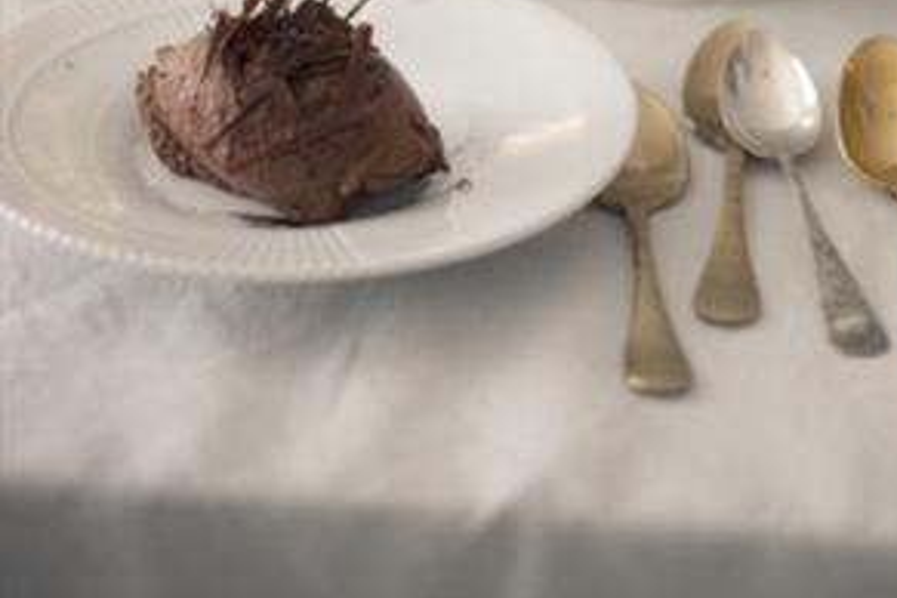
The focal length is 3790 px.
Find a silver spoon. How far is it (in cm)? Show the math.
Position in the image: (787, 137)
Edges: (744, 32), (864, 356)
Apparent span = sqrt((864 - 744)^2 + (356 - 32)^2) = 346 px
Physical span ≈ 10.3 cm
Depth = focal length * physical span / apparent span = 3790 * 10.3 / 346 = 112.8 cm
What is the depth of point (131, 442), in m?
1.010
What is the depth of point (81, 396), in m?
1.026
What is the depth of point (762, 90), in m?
1.146
